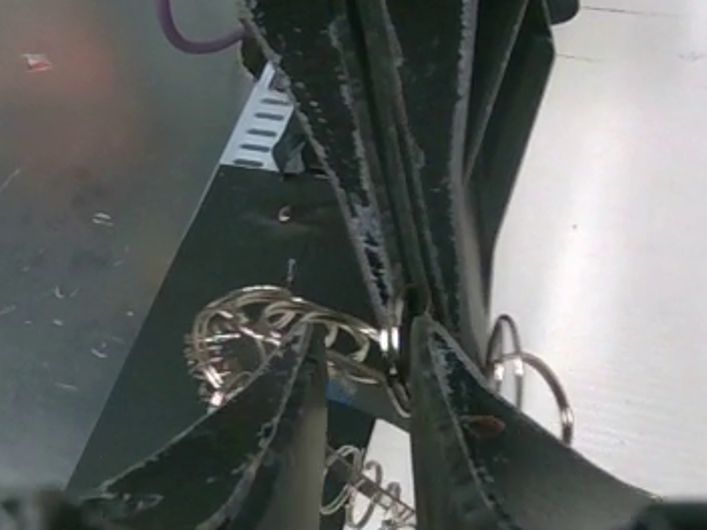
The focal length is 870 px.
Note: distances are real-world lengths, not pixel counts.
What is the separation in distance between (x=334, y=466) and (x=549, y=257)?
0.468 feet

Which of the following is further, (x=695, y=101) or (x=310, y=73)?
(x=695, y=101)

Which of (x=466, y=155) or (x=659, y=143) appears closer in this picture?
(x=466, y=155)

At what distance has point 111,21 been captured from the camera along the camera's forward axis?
55.8cm

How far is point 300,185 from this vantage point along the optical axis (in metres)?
0.465

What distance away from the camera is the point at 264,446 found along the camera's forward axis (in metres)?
0.105

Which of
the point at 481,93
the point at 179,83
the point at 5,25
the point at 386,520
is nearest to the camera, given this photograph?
the point at 481,93

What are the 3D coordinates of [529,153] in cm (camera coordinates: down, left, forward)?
(-5.9, -9.3, 45.2)

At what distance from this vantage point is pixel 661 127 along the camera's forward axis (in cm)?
44.8

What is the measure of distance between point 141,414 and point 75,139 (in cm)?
18.6

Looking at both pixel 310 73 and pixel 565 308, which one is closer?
pixel 310 73

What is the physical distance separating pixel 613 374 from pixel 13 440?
27.9cm

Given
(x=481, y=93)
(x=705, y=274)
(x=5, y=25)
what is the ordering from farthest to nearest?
(x=5, y=25) > (x=705, y=274) > (x=481, y=93)

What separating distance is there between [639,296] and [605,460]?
331 mm

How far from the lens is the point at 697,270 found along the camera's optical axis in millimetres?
402

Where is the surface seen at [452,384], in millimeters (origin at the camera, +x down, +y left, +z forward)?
(17, -14, 122)

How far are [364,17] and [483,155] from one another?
0.045 meters

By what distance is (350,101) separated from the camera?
14.7 cm

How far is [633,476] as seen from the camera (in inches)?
3.25

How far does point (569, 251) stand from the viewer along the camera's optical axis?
0.418 meters

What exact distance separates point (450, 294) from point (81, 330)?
0.323 m

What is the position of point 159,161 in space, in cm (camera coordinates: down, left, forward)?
(-5.9, 10.9, 49.0)

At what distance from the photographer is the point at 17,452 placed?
1.344 feet
